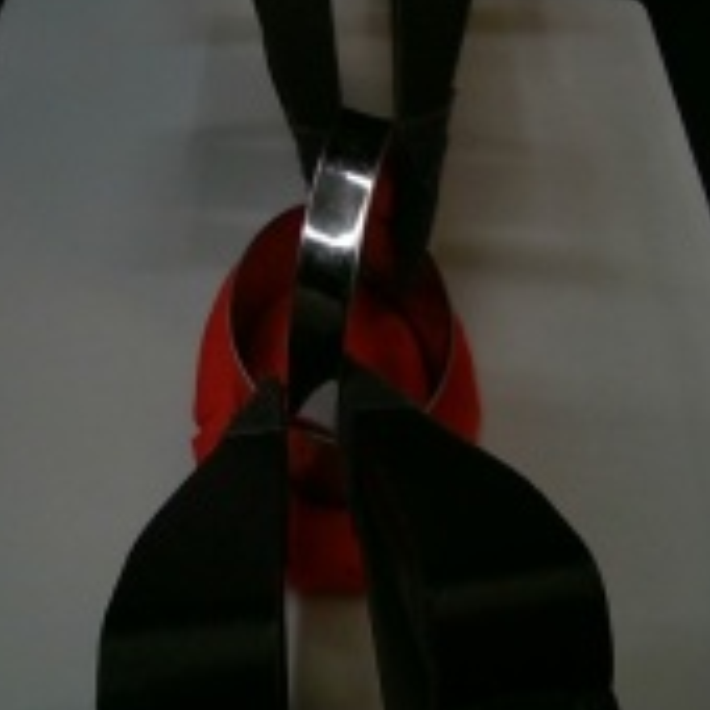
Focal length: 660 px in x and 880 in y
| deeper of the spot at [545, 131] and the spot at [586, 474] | The spot at [545, 131]. |
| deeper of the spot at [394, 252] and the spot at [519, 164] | The spot at [519, 164]. |
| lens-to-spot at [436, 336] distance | 0.17 meters. |
